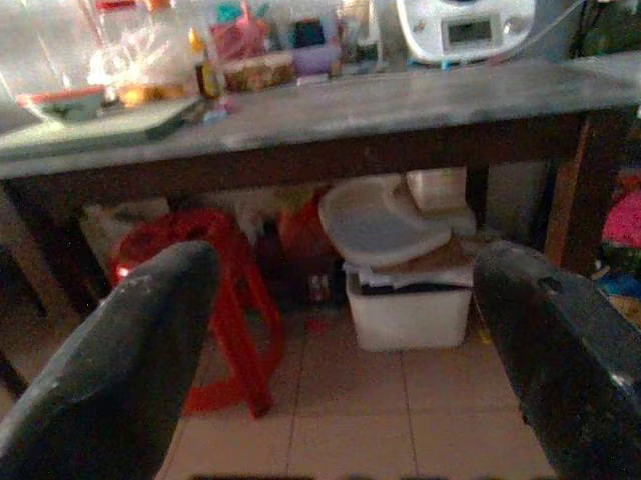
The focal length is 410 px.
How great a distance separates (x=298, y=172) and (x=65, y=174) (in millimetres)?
355

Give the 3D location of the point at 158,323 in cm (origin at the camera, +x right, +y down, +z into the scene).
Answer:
(-2.8, 1.4, 6.7)

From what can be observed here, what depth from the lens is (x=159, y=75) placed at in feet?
2.738

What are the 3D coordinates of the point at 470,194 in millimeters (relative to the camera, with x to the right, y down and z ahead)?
(424, -130, 1199)

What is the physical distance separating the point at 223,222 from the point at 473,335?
2.309 ft

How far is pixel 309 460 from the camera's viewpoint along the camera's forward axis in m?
0.865

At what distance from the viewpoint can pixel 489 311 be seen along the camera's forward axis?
95 mm

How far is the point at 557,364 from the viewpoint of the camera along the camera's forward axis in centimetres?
6.9

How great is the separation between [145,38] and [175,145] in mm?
397

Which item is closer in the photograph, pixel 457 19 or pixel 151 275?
pixel 151 275

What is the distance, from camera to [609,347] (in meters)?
0.062

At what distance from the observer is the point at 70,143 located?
625mm

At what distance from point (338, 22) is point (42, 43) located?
75.7 centimetres

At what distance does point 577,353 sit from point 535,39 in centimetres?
94.6

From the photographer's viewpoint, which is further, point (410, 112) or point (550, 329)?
point (410, 112)

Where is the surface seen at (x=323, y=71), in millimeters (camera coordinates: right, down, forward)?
(-7, -388, 945)

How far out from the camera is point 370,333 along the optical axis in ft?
3.405

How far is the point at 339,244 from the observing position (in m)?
1.034

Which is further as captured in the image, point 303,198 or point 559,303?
point 303,198

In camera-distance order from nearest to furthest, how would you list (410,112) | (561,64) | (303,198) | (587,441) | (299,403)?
(587,441), (410,112), (561,64), (299,403), (303,198)

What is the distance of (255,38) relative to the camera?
939 millimetres

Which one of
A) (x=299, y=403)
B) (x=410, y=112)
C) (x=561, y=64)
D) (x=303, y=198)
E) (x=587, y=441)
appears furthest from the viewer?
(x=303, y=198)

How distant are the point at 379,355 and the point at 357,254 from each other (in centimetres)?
28.2
